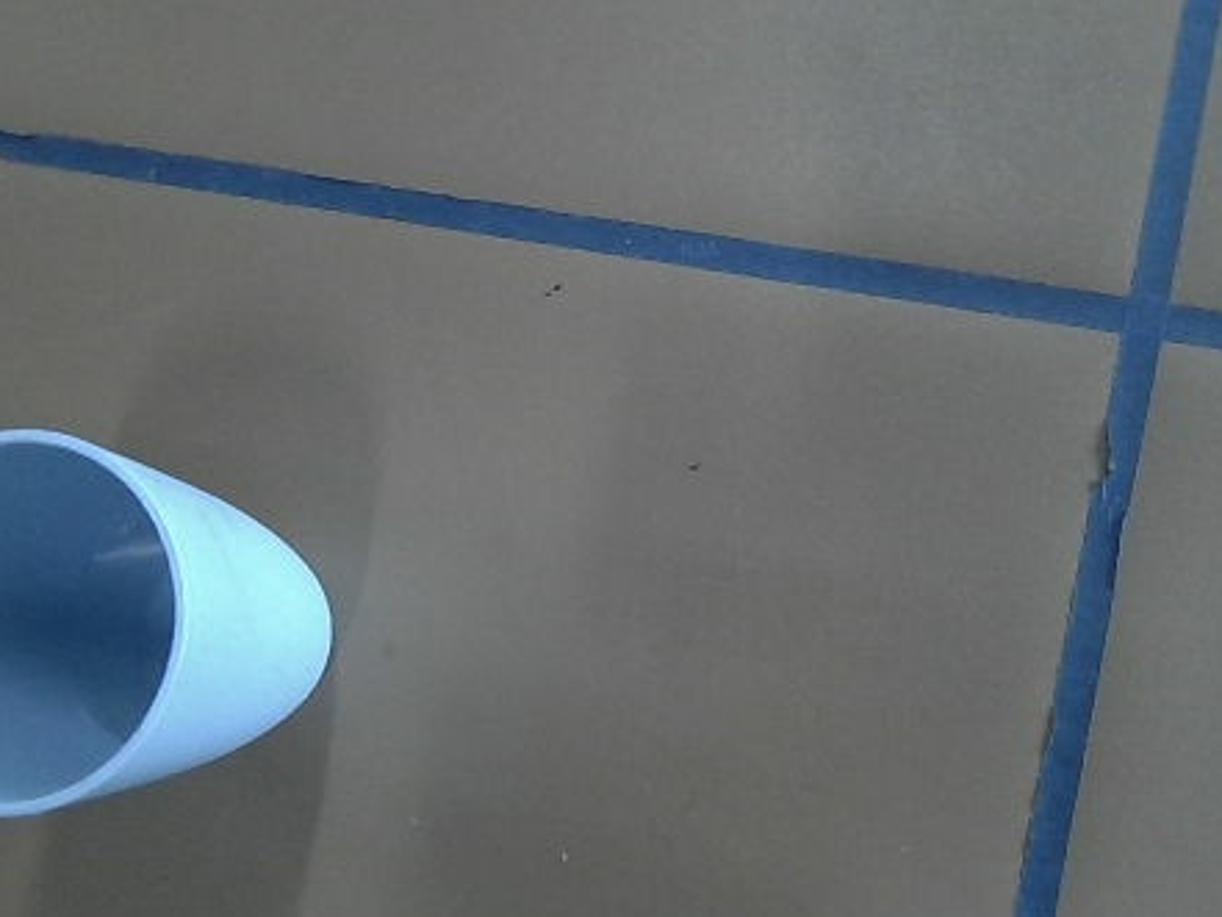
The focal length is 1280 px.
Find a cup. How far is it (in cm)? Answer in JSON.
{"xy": [67, 627], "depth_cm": 32.9}
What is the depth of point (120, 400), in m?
0.375
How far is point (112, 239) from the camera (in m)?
0.380
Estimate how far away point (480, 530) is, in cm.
35.6
